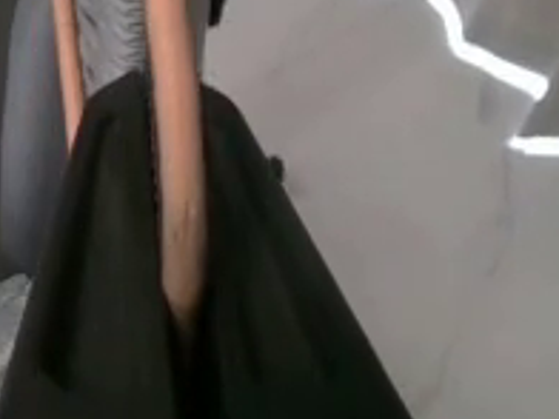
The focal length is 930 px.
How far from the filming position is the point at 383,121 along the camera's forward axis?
1445 millimetres

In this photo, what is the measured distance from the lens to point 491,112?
1480 mm

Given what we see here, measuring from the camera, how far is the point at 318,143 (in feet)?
4.620

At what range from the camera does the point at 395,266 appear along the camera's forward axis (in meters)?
1.331

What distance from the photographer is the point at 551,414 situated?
49.64 inches

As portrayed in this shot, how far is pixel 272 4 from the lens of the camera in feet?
5.006

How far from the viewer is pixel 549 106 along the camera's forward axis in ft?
4.843

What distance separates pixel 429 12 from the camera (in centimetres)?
155.9

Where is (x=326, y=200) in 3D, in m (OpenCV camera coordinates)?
(0.057, -0.016, 1.365)

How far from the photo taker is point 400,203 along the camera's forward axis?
54.34 inches
